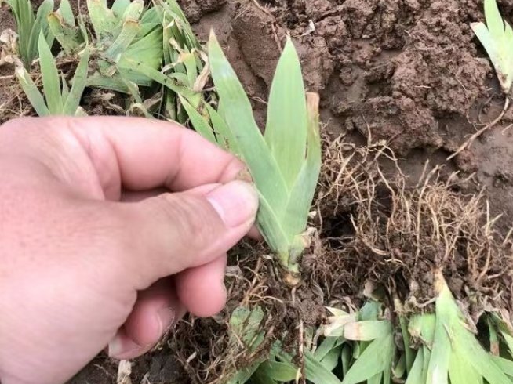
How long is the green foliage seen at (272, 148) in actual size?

10.3 cm.

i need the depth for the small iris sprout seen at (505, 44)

46.3 cm.

